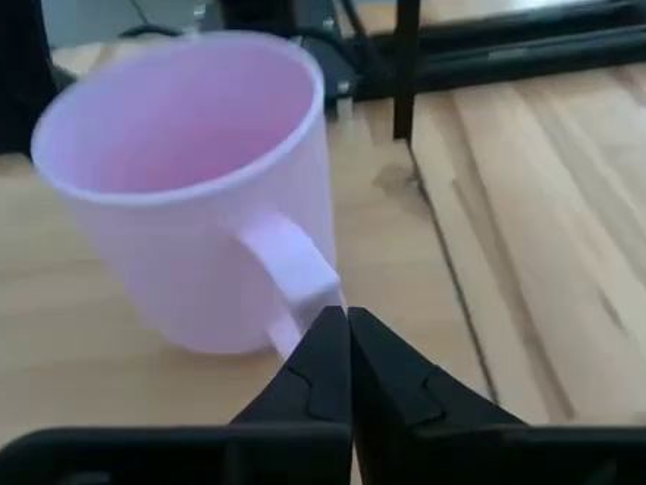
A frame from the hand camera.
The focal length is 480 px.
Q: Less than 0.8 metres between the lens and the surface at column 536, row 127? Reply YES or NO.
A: YES
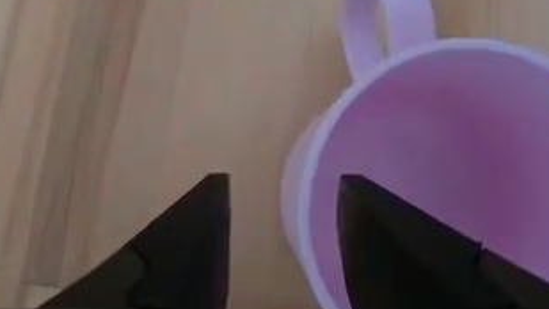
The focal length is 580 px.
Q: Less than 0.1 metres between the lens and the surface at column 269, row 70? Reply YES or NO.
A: NO
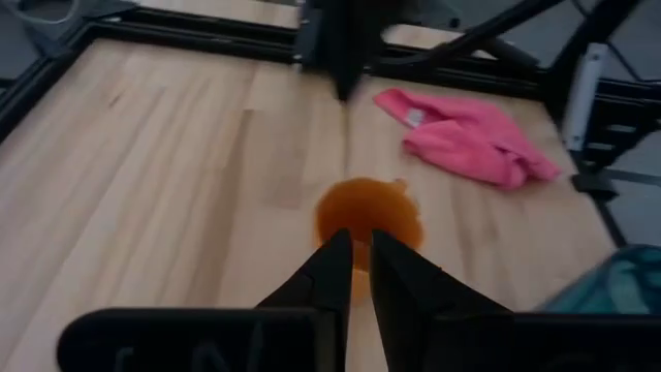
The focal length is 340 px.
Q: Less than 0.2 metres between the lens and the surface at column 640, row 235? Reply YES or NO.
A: NO
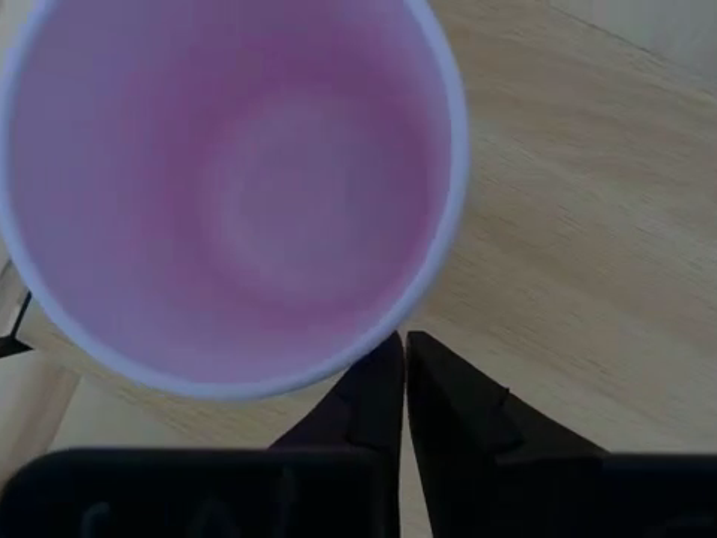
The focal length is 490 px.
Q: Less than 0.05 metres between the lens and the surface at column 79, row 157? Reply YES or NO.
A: NO
